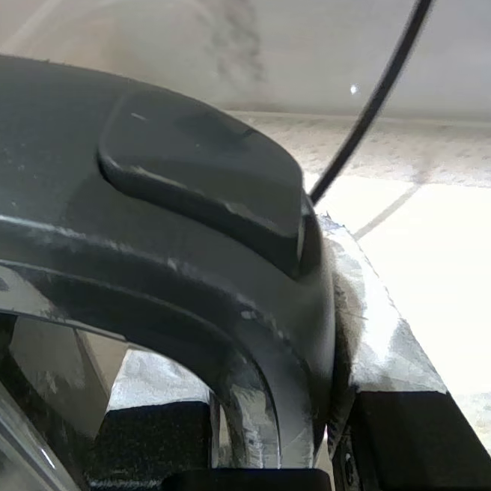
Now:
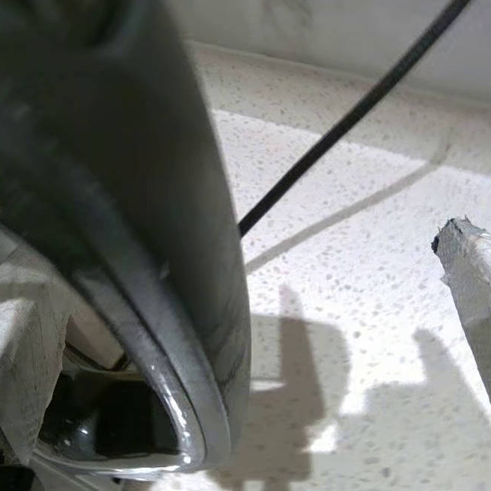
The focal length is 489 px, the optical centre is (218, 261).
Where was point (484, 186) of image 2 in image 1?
[454, 199]
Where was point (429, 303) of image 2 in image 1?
[418, 321]
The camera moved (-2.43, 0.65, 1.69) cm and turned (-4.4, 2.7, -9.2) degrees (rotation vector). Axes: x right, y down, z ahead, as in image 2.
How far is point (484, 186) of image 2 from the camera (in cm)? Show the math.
Same point in image 1: (454, 199)
Lens distortion: small
With the camera's turn undone = (454, 199) rotated by (4.4, -2.7, 9.2) degrees = (438, 199)
Shift in x = 438 − 484 = -46 px
Pixels from centre = 438 − 218 = 220 px
Depth = (focal length × move right − pixels from centre × move ahead) / shift = (489 × (-2.43) − 220 × 1.69) / (-46) = (-1188.27 − 371.8) / (-46) = -1560.07 / (-46) = 33.9 cm
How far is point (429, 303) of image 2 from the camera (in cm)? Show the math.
Same point in image 1: (418, 321)
Lens distortion: small
With the camera's turn undone = (418, 321) rotated by (4.4, -2.7, 9.2) degrees = (381, 311)
Shift in x = 381 − 429 = -48 px
Pixels from centre = 381 − 218 = 163 px
Depth = (focal length × move right − pixels from centre × move ahead) / shift = (489 × (-2.43) − 163 × 1.69) / (-48) = (-1188.27 − 275.47) / (-48) = -1463.74 / (-48) = 30.5 cm
